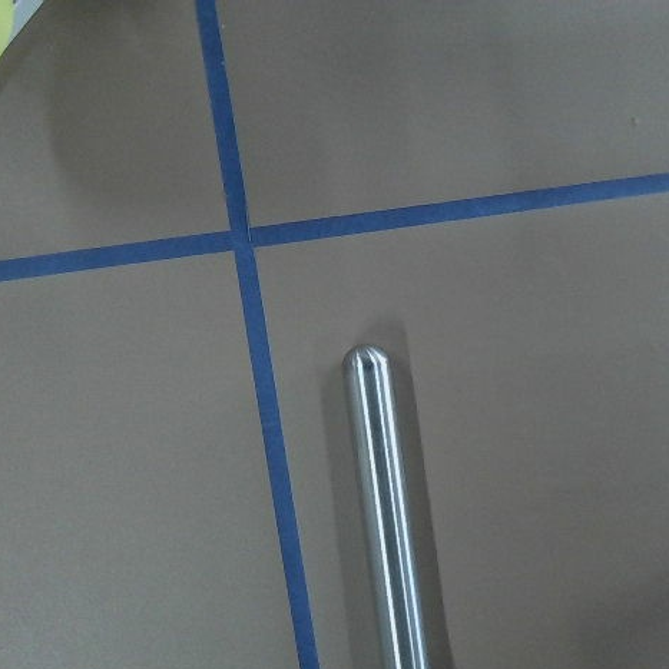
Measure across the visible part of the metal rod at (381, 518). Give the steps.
Actual size ≈ 2.2 cm
Edges: (365, 520), (408, 515)
Size in pixels = √((408 − 365)² + (520 − 515)²) = 43 px
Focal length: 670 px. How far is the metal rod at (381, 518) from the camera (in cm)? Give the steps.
Distance = focal length × actual size ÷ size in pixels = 670 × 2.2 ÷ 43 = 34.3 cm
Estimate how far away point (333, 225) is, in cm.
32.9
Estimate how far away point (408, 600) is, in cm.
33.7
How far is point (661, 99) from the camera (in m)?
0.340
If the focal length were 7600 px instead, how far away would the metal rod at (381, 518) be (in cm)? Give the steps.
Distance = focal length × actual size ÷ size in pixels = 7600 × 2.2 ÷ 43 = 388.8 cm
